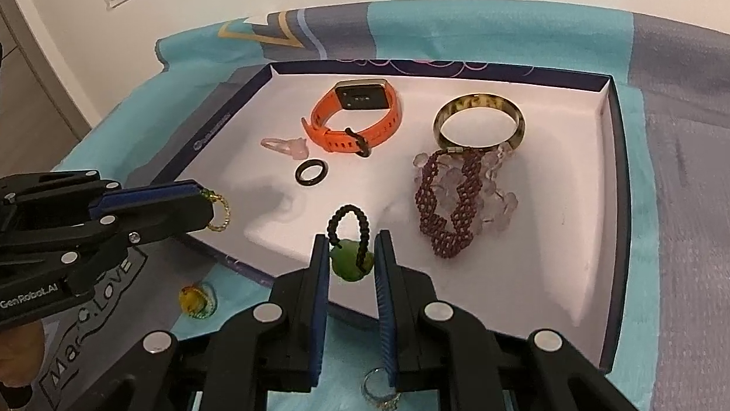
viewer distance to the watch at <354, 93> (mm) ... 272
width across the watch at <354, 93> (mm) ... 68
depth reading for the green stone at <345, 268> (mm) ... 122
